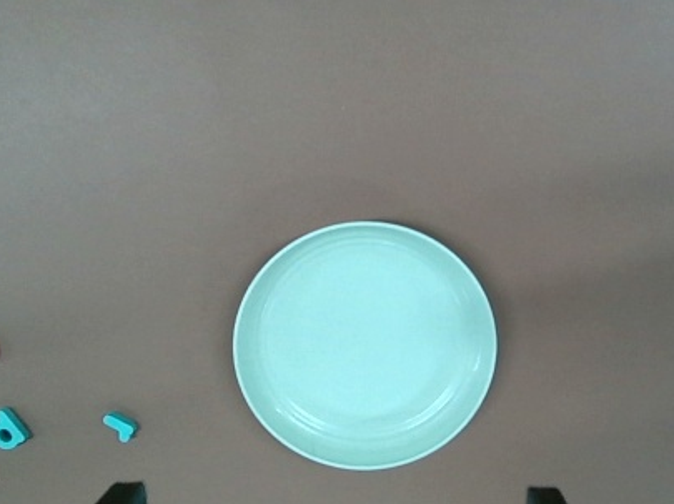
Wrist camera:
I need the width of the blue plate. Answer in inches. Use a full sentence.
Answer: The breadth of the blue plate is about 7.9 inches.
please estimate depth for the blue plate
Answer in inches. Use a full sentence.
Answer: The depth of the blue plate is 19.9 inches.
